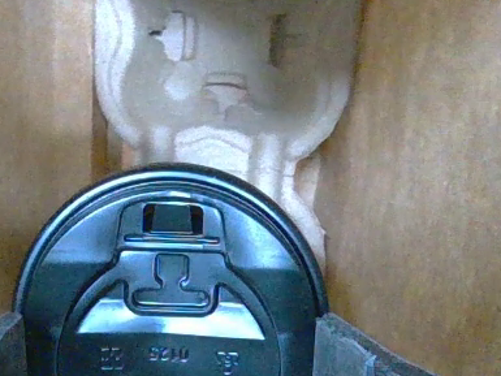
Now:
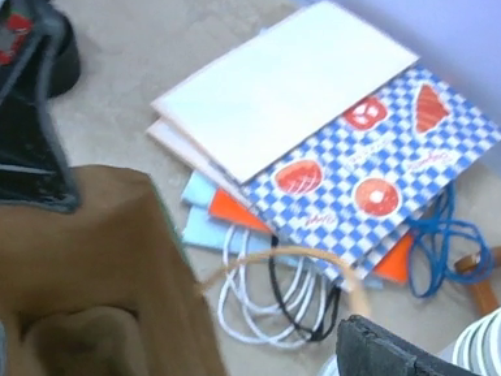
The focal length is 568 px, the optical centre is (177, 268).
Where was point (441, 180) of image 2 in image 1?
out of view
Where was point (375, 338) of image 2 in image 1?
on the gripper
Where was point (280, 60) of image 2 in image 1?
out of view
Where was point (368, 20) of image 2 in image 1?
out of view
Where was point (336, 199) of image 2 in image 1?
out of view
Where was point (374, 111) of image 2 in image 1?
out of view
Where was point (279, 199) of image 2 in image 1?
out of view
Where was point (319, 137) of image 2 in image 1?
out of view
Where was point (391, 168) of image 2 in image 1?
out of view
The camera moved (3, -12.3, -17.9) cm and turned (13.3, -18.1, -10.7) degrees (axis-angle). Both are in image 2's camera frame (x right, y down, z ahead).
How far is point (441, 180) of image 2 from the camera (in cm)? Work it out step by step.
In image 1: out of view, so can't triangulate
Depth ≈ 57.2 cm
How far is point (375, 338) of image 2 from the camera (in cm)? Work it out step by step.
In image 1: it moves with the camera, so can't triangulate
Depth ≈ 12.4 cm
